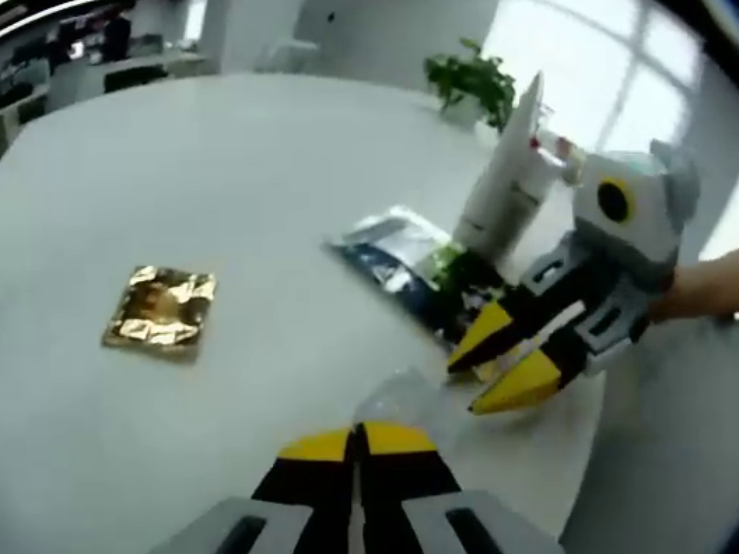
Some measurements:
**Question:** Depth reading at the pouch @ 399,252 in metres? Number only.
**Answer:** 0.245

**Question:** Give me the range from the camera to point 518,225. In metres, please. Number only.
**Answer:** 0.248

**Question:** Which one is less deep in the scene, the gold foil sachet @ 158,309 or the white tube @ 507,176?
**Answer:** gold foil sachet

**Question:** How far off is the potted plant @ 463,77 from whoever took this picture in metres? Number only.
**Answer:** 0.821

